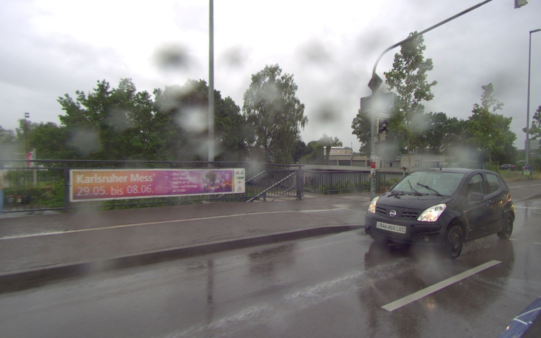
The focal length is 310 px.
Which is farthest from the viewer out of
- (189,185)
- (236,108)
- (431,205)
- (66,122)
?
(236,108)

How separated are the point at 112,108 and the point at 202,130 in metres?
9.43

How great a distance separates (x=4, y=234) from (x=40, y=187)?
205 cm

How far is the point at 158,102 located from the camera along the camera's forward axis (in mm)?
37487

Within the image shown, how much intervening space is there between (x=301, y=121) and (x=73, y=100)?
26580 mm

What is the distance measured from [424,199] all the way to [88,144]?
34.0 m

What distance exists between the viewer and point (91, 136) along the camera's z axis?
101 feet

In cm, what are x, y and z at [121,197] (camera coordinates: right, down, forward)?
(-405, 74, 848)

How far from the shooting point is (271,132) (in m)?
40.0

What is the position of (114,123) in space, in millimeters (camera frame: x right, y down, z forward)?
(-15320, -4329, 30592)

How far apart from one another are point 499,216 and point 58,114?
37.8 meters

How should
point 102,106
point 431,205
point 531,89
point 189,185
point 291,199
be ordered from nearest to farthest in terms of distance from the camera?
point 431,205 < point 189,185 < point 291,199 < point 531,89 < point 102,106

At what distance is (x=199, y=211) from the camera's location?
8.25 meters

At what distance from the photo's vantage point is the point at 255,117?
141 ft

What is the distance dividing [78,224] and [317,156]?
7435cm

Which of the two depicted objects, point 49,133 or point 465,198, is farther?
point 49,133

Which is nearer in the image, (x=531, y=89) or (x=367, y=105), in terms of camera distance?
(x=367, y=105)

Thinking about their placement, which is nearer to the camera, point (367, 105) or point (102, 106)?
point (367, 105)

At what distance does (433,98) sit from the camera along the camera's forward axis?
55.2 feet

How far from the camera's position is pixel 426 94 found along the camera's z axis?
17175 mm

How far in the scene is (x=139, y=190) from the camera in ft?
28.6

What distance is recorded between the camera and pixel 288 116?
43.4 m

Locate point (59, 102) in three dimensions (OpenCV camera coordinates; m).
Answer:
(-21.23, -6.43, 31.35)
